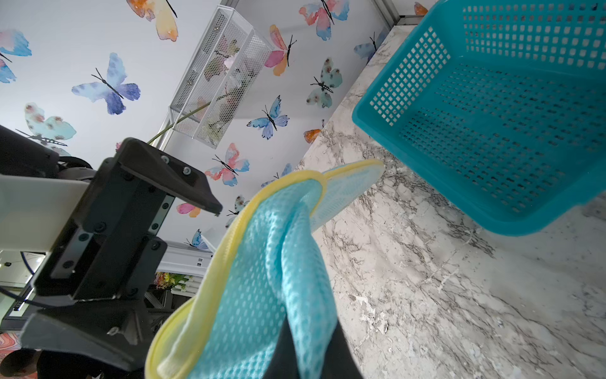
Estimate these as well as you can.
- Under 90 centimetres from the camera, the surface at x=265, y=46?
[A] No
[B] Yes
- B
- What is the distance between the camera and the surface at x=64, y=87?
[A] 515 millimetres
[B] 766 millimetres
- A
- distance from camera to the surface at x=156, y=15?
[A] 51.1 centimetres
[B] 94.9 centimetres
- A
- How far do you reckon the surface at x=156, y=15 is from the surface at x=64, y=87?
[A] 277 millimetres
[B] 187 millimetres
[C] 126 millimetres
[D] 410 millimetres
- A
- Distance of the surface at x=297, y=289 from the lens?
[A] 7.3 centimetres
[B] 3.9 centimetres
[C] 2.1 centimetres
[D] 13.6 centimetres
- A
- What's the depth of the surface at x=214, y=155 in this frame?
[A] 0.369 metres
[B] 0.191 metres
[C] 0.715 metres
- C
